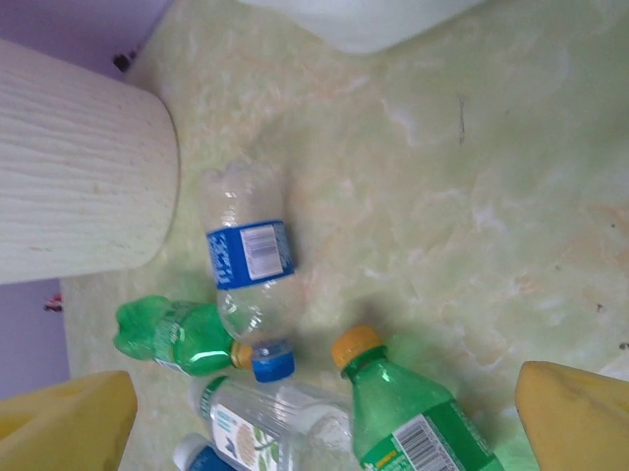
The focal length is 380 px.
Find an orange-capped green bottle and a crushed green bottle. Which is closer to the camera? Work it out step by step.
Orange-capped green bottle: pixel (418, 416), depth ~ 18.3 cm
Crushed green bottle: pixel (175, 339), depth ~ 31.0 cm
Depths: 18.3 < 31.0
Answer: orange-capped green bottle
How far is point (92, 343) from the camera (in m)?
0.582
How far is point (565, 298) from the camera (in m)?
0.180
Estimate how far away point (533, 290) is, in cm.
18.9
